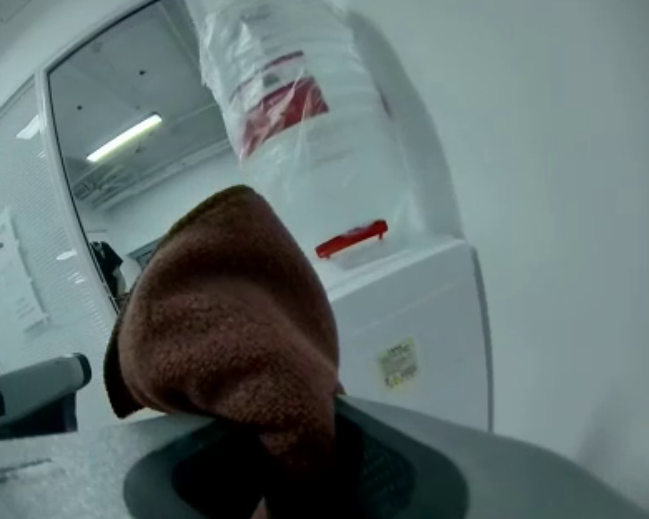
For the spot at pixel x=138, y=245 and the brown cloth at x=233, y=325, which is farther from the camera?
spot at pixel x=138, y=245
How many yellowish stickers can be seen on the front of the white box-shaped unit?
There is one yellowish sticker.
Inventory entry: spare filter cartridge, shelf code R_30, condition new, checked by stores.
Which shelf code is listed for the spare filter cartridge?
Shelf code R_30.
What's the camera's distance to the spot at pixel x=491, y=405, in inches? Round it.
15
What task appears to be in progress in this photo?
A brown cloth seems to be being held or moved by the gripper.
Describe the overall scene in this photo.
A bunched brown cloth is in the foreground, above a dark grey opening at the bottom edge. Behind it, a large plastic-wrapped container with a red label stands on a white box-shaped unit against a pale wall. To the left is a framed glass panel with a lit ceiling light showing in it.
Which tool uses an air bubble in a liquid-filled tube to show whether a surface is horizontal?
A spirit level uses an air bubble to show whether a surface is horizontal.
